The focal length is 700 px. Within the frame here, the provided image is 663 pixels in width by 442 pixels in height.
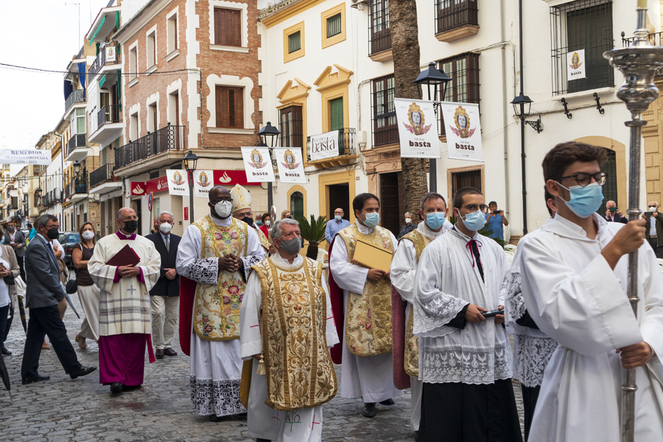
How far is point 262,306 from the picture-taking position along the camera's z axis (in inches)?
188

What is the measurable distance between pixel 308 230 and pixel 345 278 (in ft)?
7.70

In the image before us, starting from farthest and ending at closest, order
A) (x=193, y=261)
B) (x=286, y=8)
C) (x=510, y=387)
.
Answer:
(x=286, y=8) > (x=193, y=261) > (x=510, y=387)

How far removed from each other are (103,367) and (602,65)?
1302 cm

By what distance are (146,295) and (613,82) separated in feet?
39.0

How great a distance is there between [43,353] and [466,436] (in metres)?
7.52

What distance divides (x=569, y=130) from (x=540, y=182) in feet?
4.77

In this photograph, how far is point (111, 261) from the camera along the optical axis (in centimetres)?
751

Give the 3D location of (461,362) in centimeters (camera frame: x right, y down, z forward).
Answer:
(82, 89, 440)

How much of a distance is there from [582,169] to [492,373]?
1.98 m

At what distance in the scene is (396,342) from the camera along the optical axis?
580 cm

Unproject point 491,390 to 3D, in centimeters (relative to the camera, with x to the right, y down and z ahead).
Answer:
(102, 108, 445)

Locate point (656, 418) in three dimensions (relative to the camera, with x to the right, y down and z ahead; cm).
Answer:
(122, 74, 262)

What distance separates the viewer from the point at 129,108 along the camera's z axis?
3412 centimetres

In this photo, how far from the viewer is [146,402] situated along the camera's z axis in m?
6.82

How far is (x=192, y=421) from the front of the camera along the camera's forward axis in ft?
20.1

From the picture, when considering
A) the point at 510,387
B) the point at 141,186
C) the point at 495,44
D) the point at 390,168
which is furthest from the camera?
the point at 141,186

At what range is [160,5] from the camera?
29391 millimetres

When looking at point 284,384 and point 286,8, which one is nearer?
point 284,384

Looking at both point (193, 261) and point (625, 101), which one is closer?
point (625, 101)

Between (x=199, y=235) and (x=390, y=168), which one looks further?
(x=390, y=168)

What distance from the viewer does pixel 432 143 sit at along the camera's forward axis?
984 centimetres

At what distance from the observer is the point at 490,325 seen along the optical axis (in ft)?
14.8
